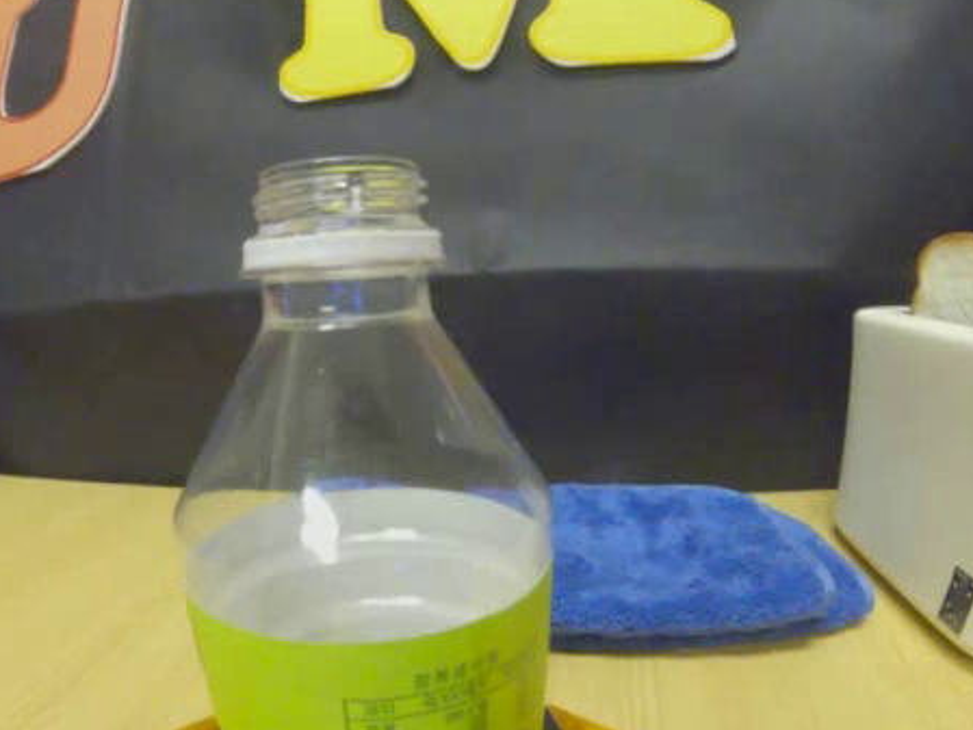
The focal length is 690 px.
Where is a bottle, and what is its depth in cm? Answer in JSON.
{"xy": [360, 518], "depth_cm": 9.2}
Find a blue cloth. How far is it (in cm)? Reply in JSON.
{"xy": [688, 568], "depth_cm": 32.2}
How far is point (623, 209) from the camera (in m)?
0.44
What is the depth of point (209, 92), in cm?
52.8
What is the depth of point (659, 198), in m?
0.43
